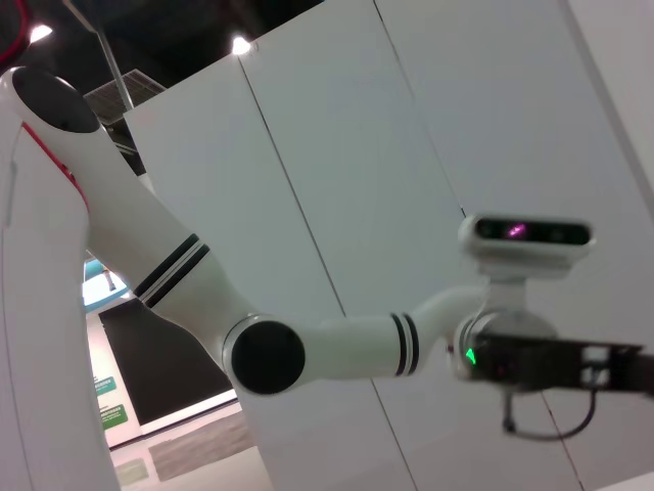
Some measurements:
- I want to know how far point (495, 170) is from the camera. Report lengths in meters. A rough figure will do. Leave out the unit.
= 1.32
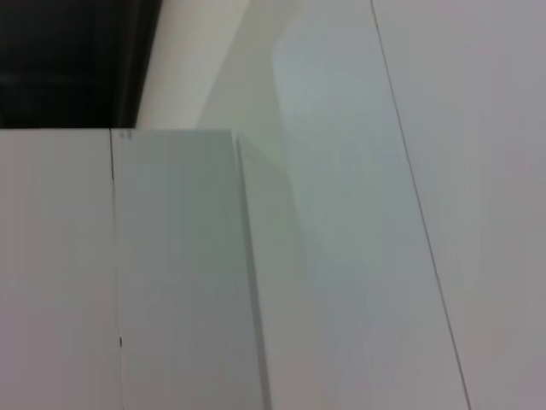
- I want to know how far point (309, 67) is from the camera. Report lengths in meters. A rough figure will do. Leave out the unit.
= 1.04
